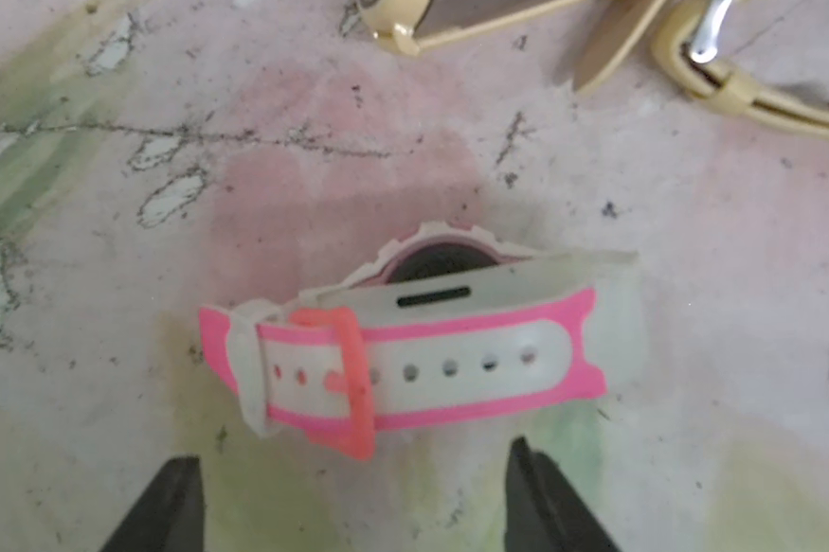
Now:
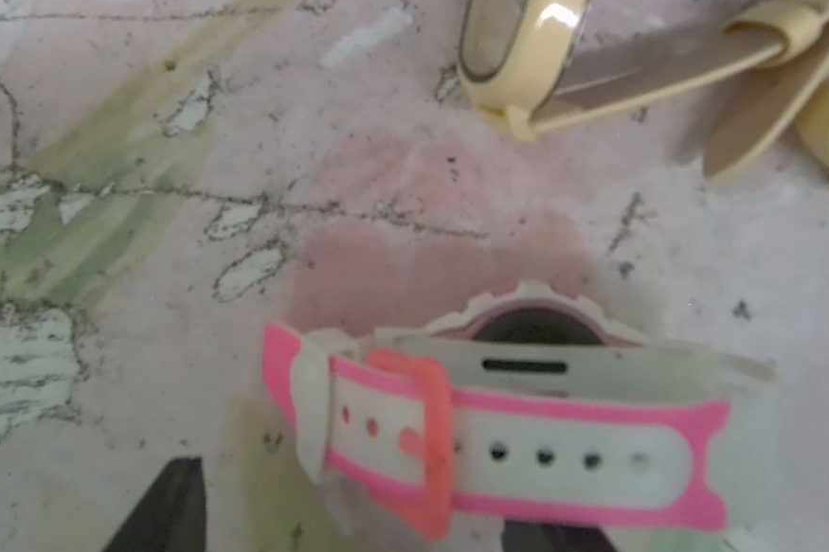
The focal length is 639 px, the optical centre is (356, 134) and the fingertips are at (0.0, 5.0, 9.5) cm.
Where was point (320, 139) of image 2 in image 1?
[235, 73]
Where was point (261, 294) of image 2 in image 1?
[183, 219]
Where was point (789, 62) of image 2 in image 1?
out of view
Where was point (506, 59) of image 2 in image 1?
out of view
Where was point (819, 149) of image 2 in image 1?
[666, 63]
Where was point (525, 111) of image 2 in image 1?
[408, 28]
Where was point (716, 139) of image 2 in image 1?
[584, 61]
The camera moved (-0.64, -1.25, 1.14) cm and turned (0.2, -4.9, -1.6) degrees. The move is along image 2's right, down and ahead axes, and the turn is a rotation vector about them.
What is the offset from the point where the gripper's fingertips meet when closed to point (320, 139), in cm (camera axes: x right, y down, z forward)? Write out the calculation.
In image 1: (235, 73)
Lens distortion: small
Without the rotation = (235, 73) rotated by (-0.2, 4.9, 1.6) degrees = (293, 73)
Disparity in y = 73 - 139 = -66 px
Pixels from centre = 73 - 134 = -61 px
Depth = (focal length * move down - pixels from centre * move ahead) / disparity = (639 * (-1.25) - (-61) * 1.14) / (-66) = (-798.75 - (-69.54)) / (-66) = -729.21 / (-66) = 11.0 cm
Right of the camera = (x - centre x) * depth / focal length = (320 - 356) * 11.0 / 639 = -0.6 cm
Down from the camera = (y - centre y) * depth / focal length = (139 - 134) * 11.0 / 639 = 0.1 cm
From the fingertips = (right, down, depth) - fingertips = (-0.6, 0.1, 11.0) - (0.0, 5.0, 9.5) = (-0.6, -4.9, 1.5) cm
Between the fingers? no
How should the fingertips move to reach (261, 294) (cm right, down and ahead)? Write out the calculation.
In image 1: (183, 219)
Lens distortion: small
Without the rotation = (183, 219) rotated by (-0.2, 4.9, 1.6) degrees = (238, 216)
Disparity in y = 216 - 294 = -78 px
Pixels from centre = 216 - 134 = 82 px
Depth = (focal length * move down - pixels from centre * move ahead) / disparity = (639 * (-1.25) - 82 * 1.14) / (-78) = (-798.75 - 93.48) / (-78) = -892.23 / (-78) = 11.4 cm
Right of the camera ~ -1.7 cm
Down from the camera ~ 2.7 cm
From the fingertips = (right, down, depth) - fingertips = (-1.7, 2.7, 11.4) - (0.0, 5.0, 9.5) = (-1.7, -2.3, 1.9) cm
Between the fingers? no
